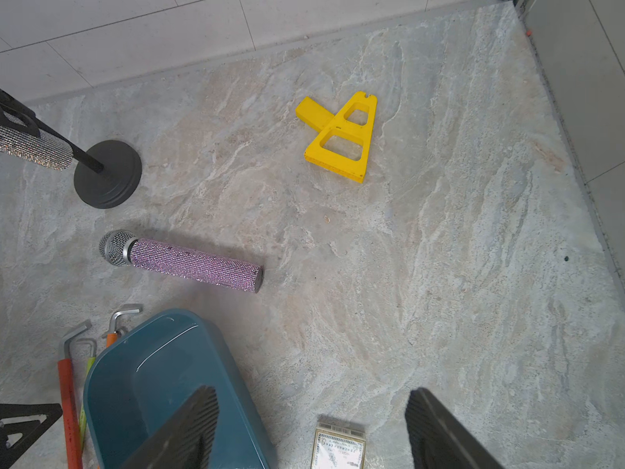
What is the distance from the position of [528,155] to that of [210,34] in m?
0.555

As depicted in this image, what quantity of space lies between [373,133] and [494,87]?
19.2cm

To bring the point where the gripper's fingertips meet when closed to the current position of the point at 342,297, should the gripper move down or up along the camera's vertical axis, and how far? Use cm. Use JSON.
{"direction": "down", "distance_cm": 3.0}

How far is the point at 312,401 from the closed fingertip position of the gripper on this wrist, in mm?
291

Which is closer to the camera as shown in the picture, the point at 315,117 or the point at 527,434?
the point at 527,434

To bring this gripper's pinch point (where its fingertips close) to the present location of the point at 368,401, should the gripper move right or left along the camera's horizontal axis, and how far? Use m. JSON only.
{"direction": "right", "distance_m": 0.071}

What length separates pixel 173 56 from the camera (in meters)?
0.516

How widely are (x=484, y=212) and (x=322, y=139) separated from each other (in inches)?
10.33

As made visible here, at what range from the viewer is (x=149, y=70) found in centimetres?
53.8

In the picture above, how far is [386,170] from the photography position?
417 millimetres

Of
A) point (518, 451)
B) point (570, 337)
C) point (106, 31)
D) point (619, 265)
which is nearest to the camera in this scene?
point (518, 451)

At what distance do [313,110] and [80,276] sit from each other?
0.473 m

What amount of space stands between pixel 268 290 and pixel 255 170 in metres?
0.193

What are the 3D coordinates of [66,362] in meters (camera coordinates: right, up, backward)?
(-0.368, -0.178, -0.385)

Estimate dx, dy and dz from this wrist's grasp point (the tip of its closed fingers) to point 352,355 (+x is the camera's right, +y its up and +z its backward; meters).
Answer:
(0.053, -0.098, -0.256)

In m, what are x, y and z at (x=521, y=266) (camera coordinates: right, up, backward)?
(0.276, -0.040, -0.344)

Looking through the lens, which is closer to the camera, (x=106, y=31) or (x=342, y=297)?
(x=342, y=297)

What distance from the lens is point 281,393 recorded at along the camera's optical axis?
13.74 inches

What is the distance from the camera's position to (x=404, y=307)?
0.355 meters

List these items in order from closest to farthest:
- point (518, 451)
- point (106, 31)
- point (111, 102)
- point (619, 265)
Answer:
1. point (518, 451)
2. point (619, 265)
3. point (106, 31)
4. point (111, 102)

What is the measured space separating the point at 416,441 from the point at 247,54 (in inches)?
24.03

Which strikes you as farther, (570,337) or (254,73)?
(254,73)

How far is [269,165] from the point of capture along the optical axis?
1.487 ft

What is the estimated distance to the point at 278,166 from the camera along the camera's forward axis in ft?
1.477

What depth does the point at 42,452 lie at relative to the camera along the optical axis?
362 millimetres

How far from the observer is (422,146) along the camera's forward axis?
40.9cm

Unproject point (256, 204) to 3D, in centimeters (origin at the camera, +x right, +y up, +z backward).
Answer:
(-9.2, 4.4, -43.5)
